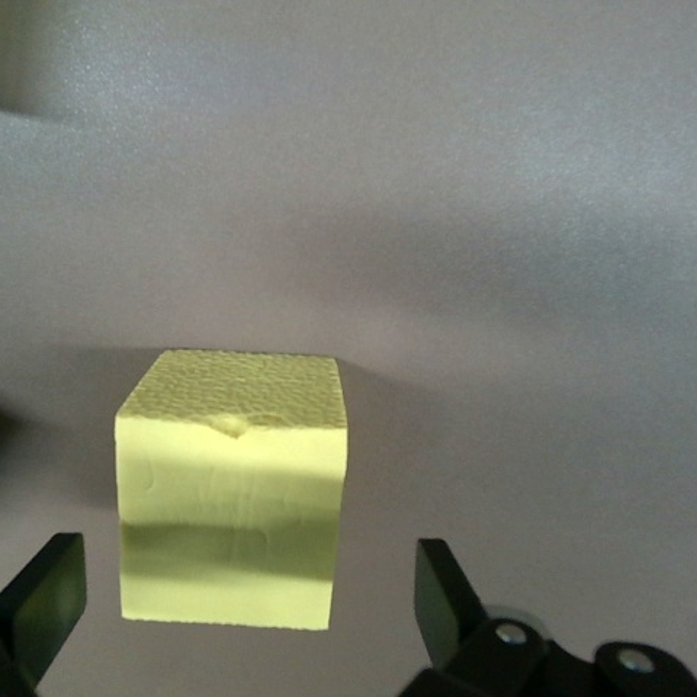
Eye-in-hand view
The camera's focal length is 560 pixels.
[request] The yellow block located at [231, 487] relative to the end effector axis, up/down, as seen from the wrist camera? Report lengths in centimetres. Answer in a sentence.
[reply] Relative to where the jaws point in the wrist view, the yellow block located at [231, 487] is 3.0 centimeters up.
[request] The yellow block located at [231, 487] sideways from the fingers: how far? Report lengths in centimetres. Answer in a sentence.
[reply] The left/right displacement of the yellow block located at [231, 487] relative to the tool tip is 0.4 centimeters to the left.
